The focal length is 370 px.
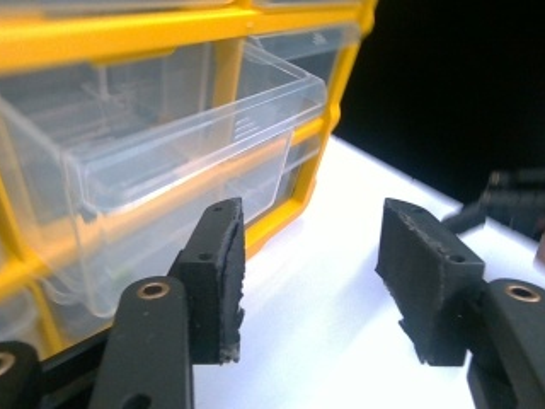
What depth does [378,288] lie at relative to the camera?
35.4cm

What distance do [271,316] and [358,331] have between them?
7.6cm

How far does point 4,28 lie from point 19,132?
0.105ft

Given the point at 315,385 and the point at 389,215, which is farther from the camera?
the point at 315,385

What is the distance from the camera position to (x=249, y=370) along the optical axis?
0.877 feet

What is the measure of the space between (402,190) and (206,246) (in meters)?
0.453

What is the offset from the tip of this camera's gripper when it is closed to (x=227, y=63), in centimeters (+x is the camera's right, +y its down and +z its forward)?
(-3.8, -8.6, 9.5)

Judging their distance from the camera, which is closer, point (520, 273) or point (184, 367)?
point (184, 367)

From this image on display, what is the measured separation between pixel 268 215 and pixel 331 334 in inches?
4.90

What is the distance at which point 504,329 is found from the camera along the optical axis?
59 millimetres

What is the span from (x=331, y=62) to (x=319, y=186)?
20.4 centimetres

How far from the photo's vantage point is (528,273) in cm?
41.9

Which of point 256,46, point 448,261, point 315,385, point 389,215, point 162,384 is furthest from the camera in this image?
point 315,385

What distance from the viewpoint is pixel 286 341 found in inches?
11.47

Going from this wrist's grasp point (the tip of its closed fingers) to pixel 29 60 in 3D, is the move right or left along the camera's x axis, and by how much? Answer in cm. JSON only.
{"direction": "left", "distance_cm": 9.1}

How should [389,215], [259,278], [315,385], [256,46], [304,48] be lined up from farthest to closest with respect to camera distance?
[259,278]
[315,385]
[304,48]
[256,46]
[389,215]

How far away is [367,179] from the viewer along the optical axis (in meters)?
0.489

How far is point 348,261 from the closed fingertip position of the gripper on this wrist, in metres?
0.270

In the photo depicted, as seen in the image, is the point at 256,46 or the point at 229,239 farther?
the point at 256,46

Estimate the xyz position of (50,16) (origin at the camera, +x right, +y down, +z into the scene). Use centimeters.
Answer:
(-7.4, -6.3, 12.5)

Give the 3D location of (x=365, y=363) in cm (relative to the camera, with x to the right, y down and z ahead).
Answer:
(7.4, 12.7, 29.2)

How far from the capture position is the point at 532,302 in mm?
63

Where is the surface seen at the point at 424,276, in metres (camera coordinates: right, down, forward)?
(0.033, 0.016, 0.079)

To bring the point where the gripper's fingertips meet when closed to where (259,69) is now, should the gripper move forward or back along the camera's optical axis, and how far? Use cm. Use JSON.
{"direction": "forward", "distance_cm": 9.7}

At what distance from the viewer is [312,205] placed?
42.3 centimetres

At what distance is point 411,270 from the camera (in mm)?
85

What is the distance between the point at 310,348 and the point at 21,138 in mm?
242
